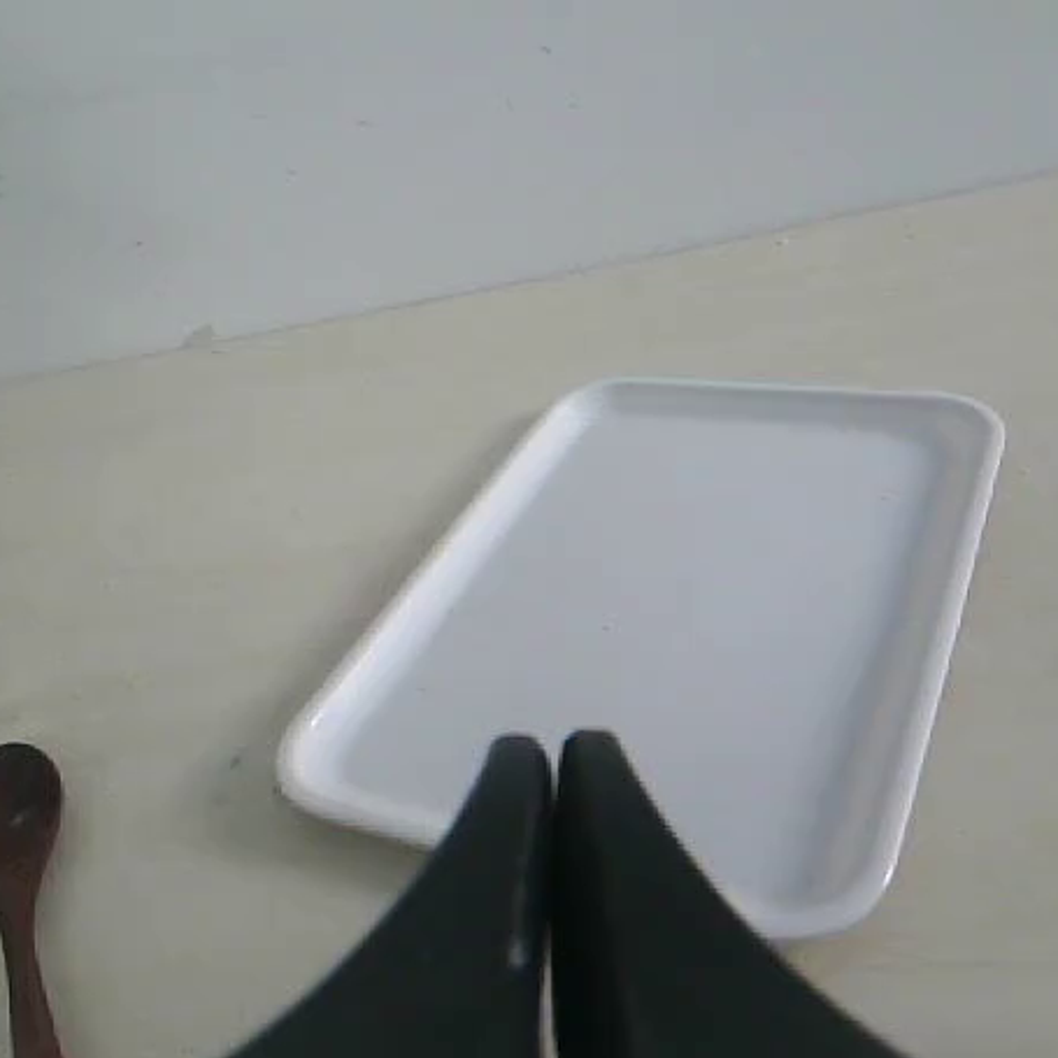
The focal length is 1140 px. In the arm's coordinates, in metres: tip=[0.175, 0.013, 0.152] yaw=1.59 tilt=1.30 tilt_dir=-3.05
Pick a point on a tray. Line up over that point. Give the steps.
Tray: pixel (680, 594)
Where the gripper would land: below the picture
Gap right in the picture ≈ 0.007 m
Gap up in the picture ≈ 0.240 m
Picture right, in the arm's axes = (cos(yaw), sin(yaw)) = (cos(1.59), sin(1.59)) = (-0.019, 1.000)
Picture up, in the arm's axes = (-sin(yaw), cos(yaw)) = (-1.000, -0.019)
Move = gap right × picture right + gap up × picture up = 0.007 × (-0.019, 1.000) + 0.240 × (-1.000, -0.019) = (-0.240, 0.002) m
New position = tip + move = (0.175, 0.013) + (-0.240, 0.002) = (-0.065, 0.015) m
Distance to move = √((-0.240)² + 0.002²) = 0.240 m
Already lined up (within 0.02 m)? 0.240 ≥ 0.02, so no
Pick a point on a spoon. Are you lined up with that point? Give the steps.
Spoon: pixel (10, 884)
Where the gripper would land: below the picture
Gap right in the picture ≈ -0.210 m
Gap up in the picture ≈ 0.143 m
Picture right, in the arm's axes = (cos(yaw), sin(yaw)) = (cos(1.59), sin(1.59)) = (-0.019, 1.000)
Picture up, in the arm's axes = (-sin(yaw), cos(yaw)) = (-1.000, -0.019)
Move = gap right × picture right + gap up × picture up = -0.210 × (-0.019, 1.000) + 0.143 × (-1.000, -0.019) = (-0.139, -0.213) m
New position = tip + move = (0.175, 0.013) + (-0.139, -0.213) = (0.036, -0.200) m
Distance to move = √((-0.139)² + (-0.213)²) = 0.254 m
Lined up (within 0.02 m)? 0.254 ≥ 0.02, so no
